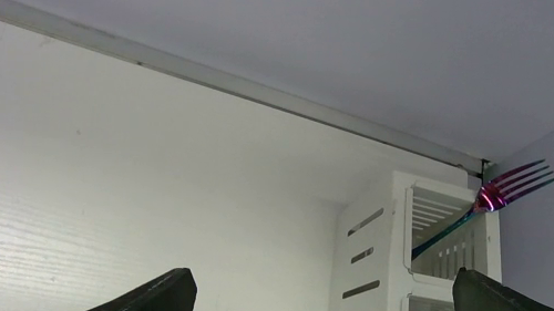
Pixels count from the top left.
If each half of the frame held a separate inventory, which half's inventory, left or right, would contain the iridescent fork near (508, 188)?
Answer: right
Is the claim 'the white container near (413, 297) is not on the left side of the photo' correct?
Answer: yes
